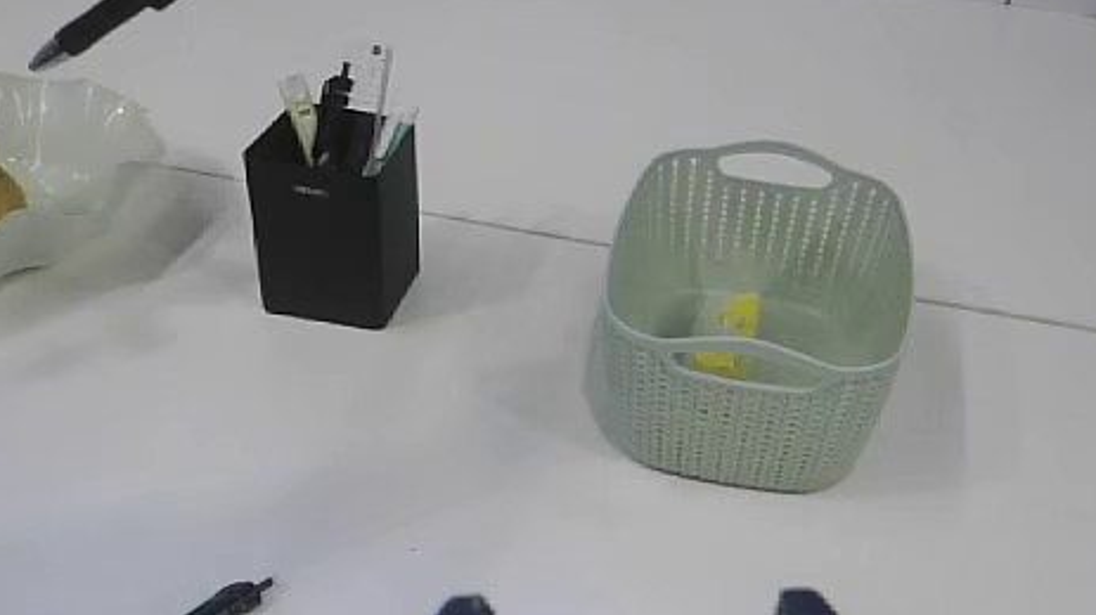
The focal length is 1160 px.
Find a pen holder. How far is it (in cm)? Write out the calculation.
Pixel: (334, 232)
Opposite edges: (254, 222), (417, 222)
Apparent span = 417 - 254 = 163 px
Physical span ≈ 9.4 cm
Depth = focal length * physical span / apparent span = 1160 * 9.4 / 163 = 66.9 cm
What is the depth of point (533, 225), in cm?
79.2
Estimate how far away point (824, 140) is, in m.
0.922
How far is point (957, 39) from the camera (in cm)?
110.6
